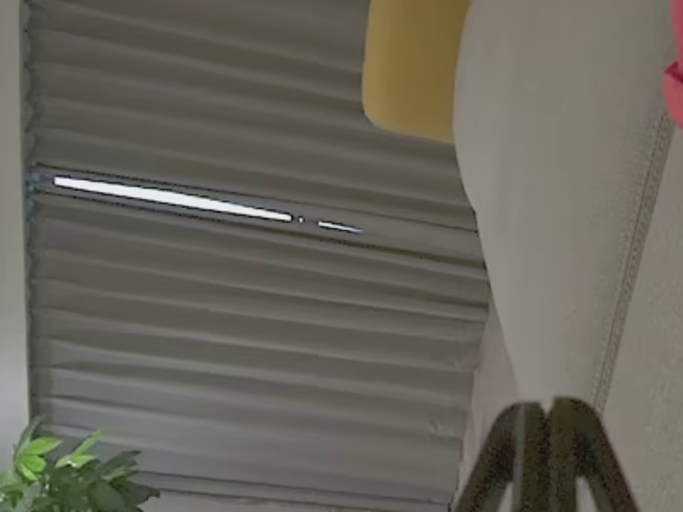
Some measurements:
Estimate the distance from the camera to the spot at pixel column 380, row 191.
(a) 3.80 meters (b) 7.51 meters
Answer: (a)
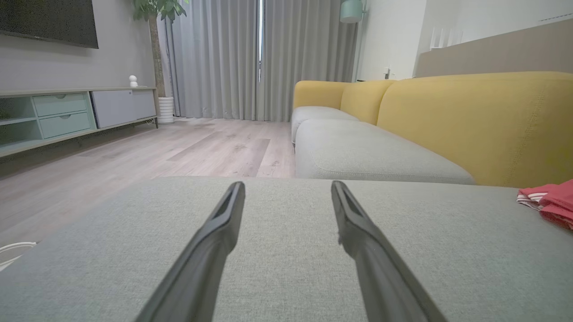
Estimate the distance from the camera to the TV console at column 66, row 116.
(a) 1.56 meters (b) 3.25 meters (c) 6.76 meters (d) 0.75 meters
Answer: (a)
